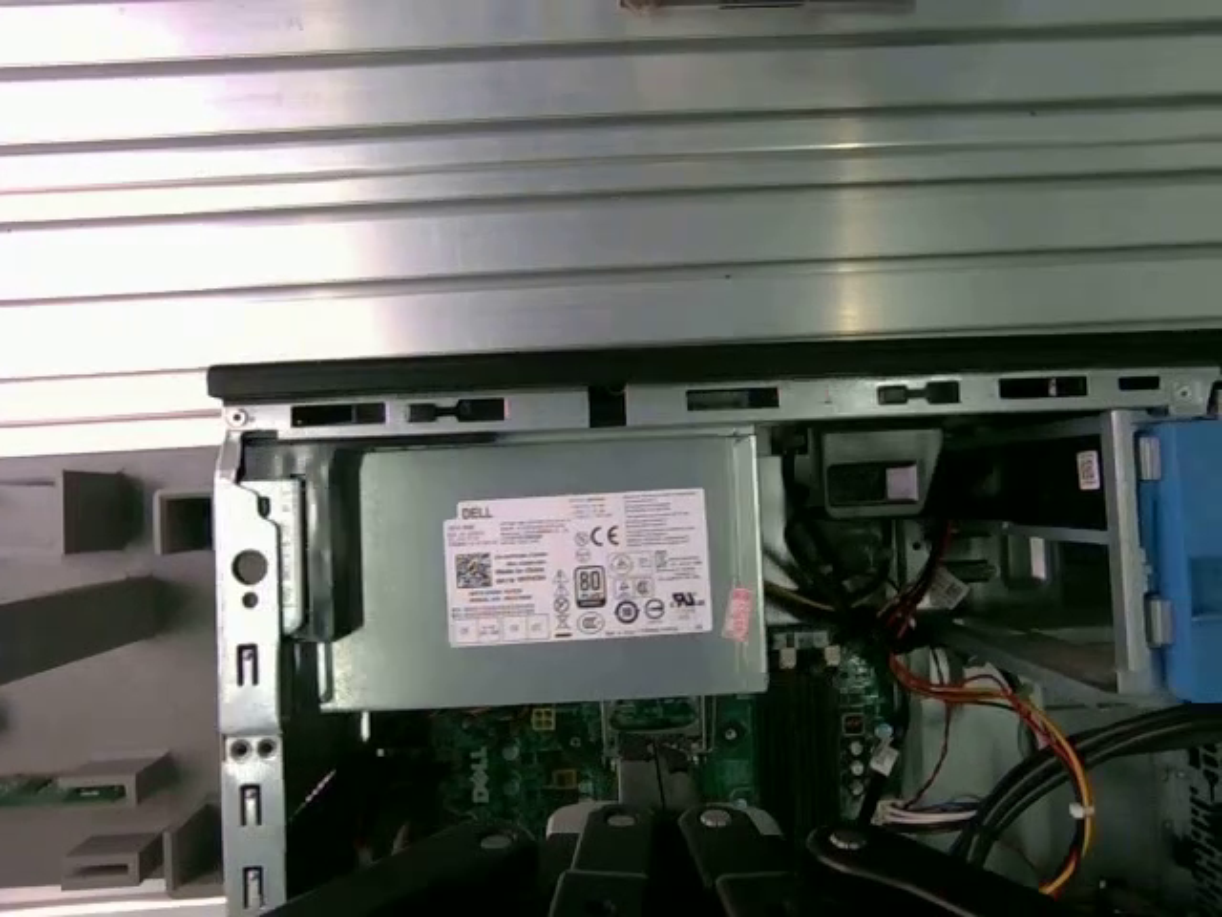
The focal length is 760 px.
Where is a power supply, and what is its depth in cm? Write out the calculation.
Position in the image: (556, 562)
Opposite edges: (361, 579), (759, 559)
Size in pixels = sqrt((759 - 361)^2 + (579 - 559)^2) = 399 px
True size ≈ 11.8 cm
Distance = focal length * true size / size in pixels = 760 * 11.8 / 399 = 22.5 cm
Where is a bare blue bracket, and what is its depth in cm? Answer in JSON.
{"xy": [1184, 554], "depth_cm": 21.5}
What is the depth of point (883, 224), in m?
0.386
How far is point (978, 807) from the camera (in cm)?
31.0
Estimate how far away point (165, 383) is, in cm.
37.5
